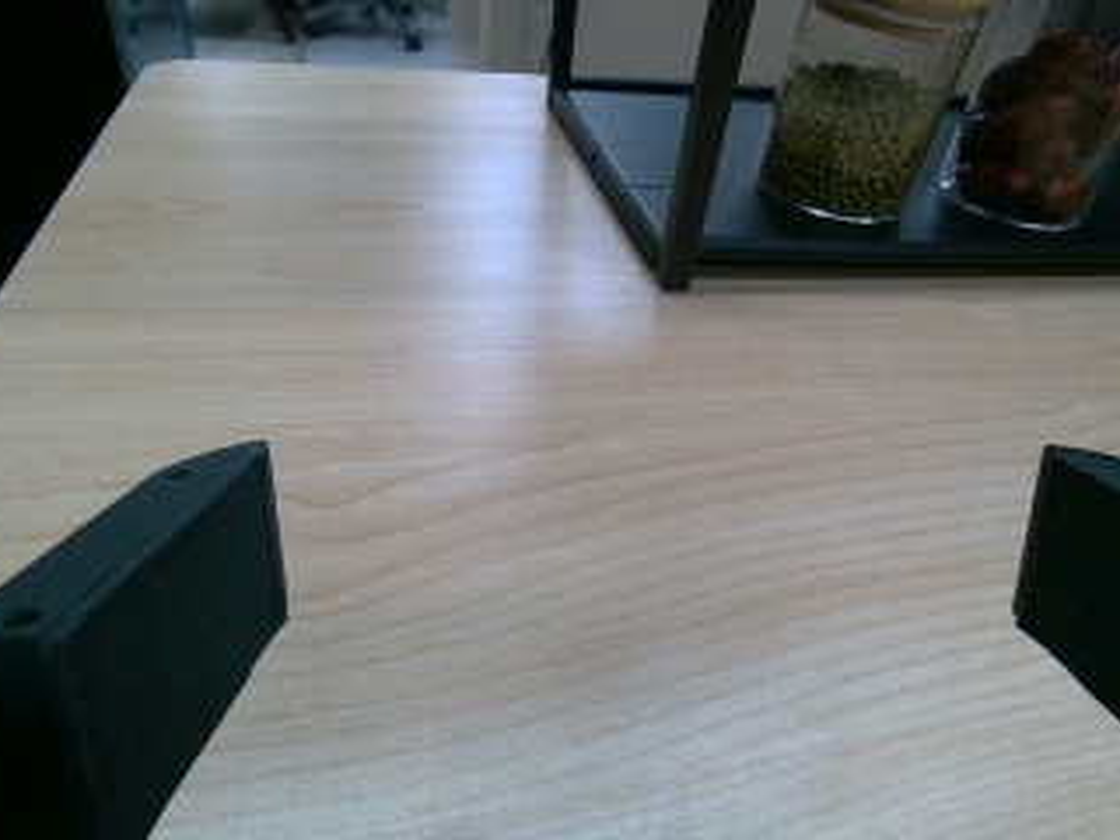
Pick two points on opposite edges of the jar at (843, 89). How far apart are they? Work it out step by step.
Physical span ~ 6.0 cm
Edges: (786, 70), (935, 120)
Span in the image = sqrt((935 - 786)**2 + (120 - 70)**2) = 157 px
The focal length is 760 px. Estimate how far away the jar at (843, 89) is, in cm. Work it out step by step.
Distance = focal length * physical span / span in the image = 760 * 6.0 / 157 = 29.0 cm
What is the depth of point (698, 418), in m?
0.21
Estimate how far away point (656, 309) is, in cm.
25.3
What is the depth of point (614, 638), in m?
0.15
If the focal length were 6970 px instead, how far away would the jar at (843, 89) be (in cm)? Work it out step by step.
Distance = focal length * physical span / span in the image = 6970 * 6.0 / 157 = 266.4 cm
